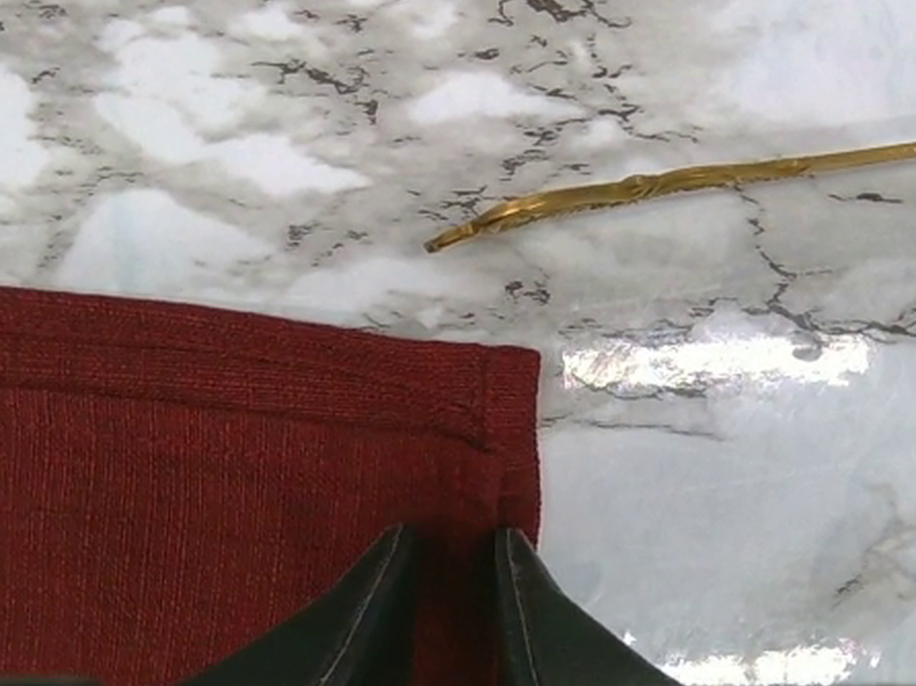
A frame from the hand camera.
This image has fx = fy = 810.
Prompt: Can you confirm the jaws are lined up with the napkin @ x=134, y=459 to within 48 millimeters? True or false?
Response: False

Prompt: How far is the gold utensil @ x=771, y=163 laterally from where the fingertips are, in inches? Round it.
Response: right: 2

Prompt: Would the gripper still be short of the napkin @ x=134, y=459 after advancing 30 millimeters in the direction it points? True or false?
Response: False

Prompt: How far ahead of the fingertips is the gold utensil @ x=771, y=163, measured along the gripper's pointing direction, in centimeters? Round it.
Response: 5

